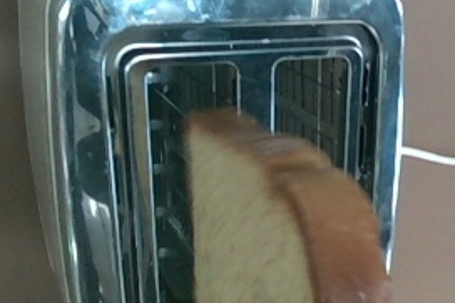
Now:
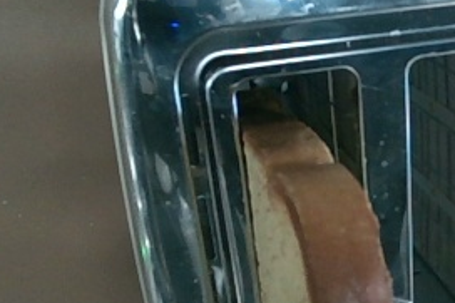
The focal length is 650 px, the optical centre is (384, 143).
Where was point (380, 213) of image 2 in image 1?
hidden
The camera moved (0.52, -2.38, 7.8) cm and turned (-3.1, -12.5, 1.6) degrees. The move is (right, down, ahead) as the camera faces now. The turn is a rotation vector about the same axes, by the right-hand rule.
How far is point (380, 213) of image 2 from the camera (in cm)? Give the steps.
In image 1: hidden, so can't triangulate
Depth by eye ≈ 21.4 cm
